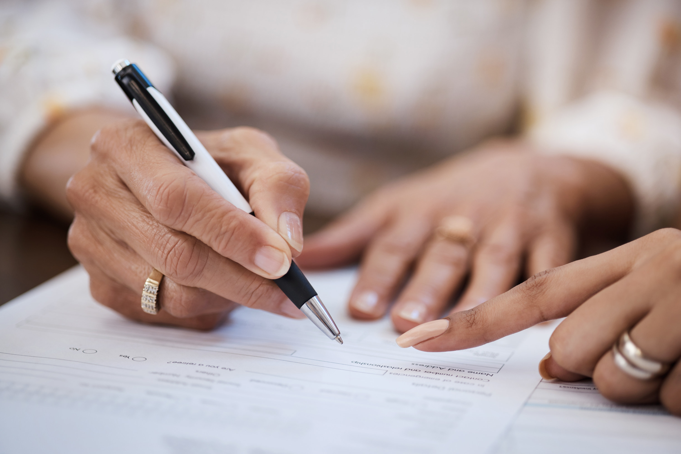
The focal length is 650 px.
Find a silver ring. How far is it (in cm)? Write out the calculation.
Pixel: (636, 360)
Edge pixels: (613, 345), (660, 376)
Size in pixels = sqrt((660 - 613)^2 + (376 - 345)^2) = 56 px
Physical size ≈ 1.8 cm
Distance from the camera = focal length * physical size / size in pixels = 650 * 1.8 / 56 = 20.9 cm
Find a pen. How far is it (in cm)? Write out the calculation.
Pixel: (213, 177)
Edge pixels: (117, 61), (342, 343)
Size in pixels = sqrt((342 - 117)^2 + (343 - 61)^2) = 361 px
Physical size ≈ 14.4 cm
Distance from the camera = focal length * physical size / size in pixels = 650 * 14.4 / 361 = 25.9 cm
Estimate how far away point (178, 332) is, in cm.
27.7
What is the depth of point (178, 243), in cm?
24.9
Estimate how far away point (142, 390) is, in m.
0.226
